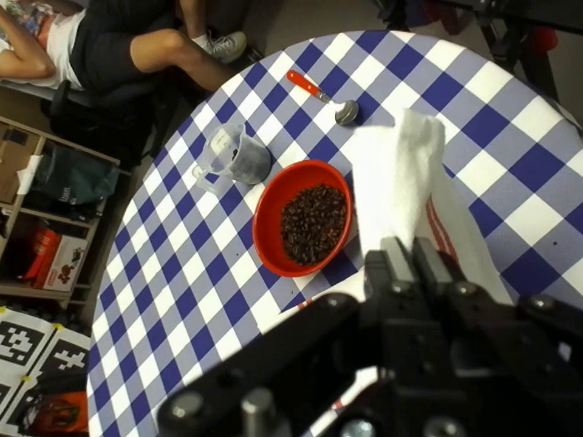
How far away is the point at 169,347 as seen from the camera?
0.776 m

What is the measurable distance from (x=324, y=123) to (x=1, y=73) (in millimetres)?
1438

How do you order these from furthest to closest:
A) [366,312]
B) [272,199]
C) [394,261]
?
[272,199] → [394,261] → [366,312]

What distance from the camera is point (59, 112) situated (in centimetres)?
159.0

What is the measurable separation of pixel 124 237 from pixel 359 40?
602 millimetres

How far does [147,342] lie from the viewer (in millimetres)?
813

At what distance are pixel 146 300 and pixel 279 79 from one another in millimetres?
468

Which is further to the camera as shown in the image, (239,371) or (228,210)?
(228,210)

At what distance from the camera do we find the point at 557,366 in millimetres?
88

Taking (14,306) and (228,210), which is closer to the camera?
(228,210)

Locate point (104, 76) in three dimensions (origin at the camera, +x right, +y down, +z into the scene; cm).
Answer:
(-62.5, -47.8, 154.8)

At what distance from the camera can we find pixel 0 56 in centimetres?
159.3

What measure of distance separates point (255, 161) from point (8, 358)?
172.0 cm

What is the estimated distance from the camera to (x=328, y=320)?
11.1 centimetres

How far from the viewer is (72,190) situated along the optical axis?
198.8cm

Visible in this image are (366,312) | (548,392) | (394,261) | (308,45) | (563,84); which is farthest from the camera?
(563,84)

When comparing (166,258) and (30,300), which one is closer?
(166,258)

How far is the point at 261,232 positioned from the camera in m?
0.643

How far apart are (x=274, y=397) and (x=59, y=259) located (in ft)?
7.286

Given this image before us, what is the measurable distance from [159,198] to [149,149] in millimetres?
1268

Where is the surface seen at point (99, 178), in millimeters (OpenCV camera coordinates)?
(-849, -180, 2050)

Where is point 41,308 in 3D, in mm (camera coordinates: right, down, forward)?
(-1121, 404, 2092)

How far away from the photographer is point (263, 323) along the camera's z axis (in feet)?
2.187
